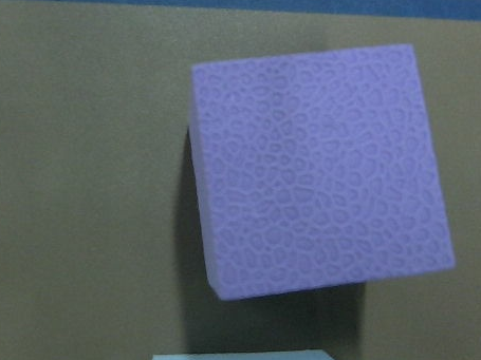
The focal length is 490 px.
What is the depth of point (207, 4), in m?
0.194
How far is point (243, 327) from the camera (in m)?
0.179
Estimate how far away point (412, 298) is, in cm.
18.4
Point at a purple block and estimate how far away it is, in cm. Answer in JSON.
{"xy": [315, 163], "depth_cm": 12.5}
